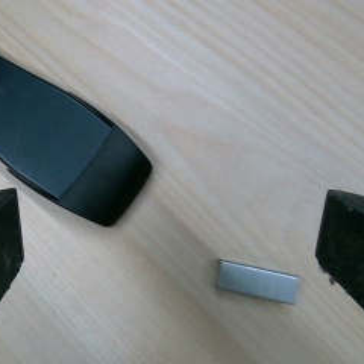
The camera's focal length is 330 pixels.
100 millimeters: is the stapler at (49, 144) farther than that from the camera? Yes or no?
Yes
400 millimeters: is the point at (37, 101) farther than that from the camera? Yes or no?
No
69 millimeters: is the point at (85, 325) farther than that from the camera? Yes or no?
Yes
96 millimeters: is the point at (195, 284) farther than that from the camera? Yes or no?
Yes
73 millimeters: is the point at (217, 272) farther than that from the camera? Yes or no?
Yes
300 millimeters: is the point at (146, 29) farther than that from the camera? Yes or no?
No
